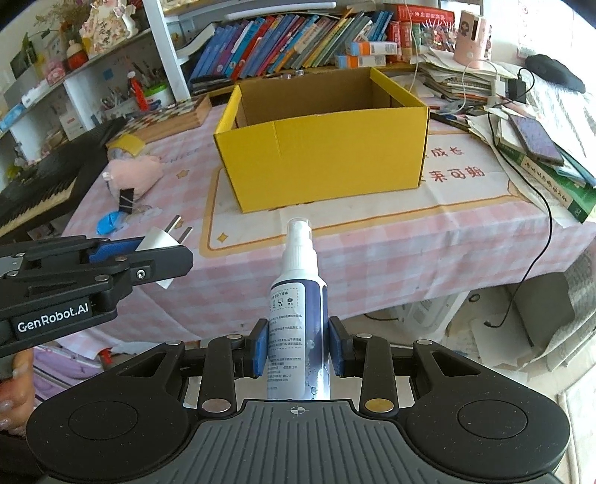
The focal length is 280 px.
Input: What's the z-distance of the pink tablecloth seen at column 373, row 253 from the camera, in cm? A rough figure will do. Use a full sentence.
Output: The camera is separated from the pink tablecloth seen at column 373, row 253 by 31 cm.
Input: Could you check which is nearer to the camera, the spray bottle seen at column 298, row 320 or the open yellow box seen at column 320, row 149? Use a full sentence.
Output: Of the two, the spray bottle seen at column 298, row 320 and the open yellow box seen at column 320, row 149, the one nearest the camera is the spray bottle.
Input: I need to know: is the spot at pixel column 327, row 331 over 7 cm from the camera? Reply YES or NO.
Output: YES.
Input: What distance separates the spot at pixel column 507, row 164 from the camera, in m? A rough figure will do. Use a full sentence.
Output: From the lens, the spot at pixel column 507, row 164 is about 0.35 m away.
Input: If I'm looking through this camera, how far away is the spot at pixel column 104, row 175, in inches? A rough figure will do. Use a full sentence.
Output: The spot at pixel column 104, row 175 has a depth from the camera of 14 in.
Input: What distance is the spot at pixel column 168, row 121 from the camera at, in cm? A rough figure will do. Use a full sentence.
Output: The camera is separated from the spot at pixel column 168, row 121 by 57 cm.
